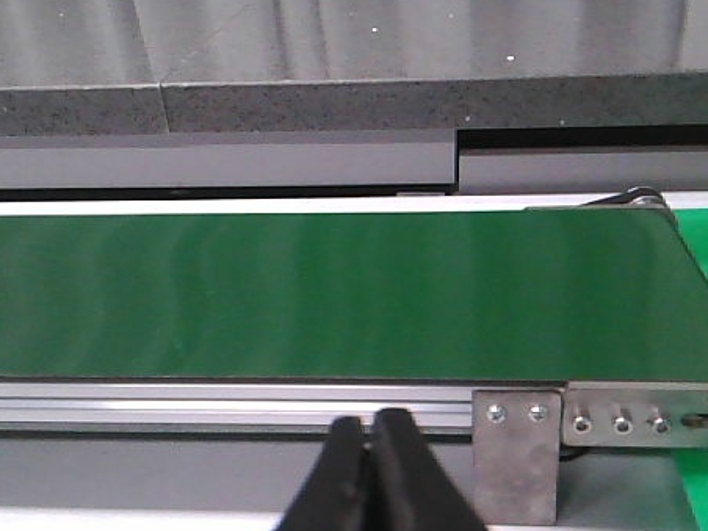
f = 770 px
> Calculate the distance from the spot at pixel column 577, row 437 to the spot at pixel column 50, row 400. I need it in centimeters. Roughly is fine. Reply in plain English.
Between the spot at pixel column 577, row 437 and the spot at pixel column 50, row 400, the distance is 21 centimeters.
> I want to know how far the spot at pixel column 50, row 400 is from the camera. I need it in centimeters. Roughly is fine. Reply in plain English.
The spot at pixel column 50, row 400 appears at a camera distance of 32 centimeters.
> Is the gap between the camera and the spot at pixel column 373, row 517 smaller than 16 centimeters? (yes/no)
Yes
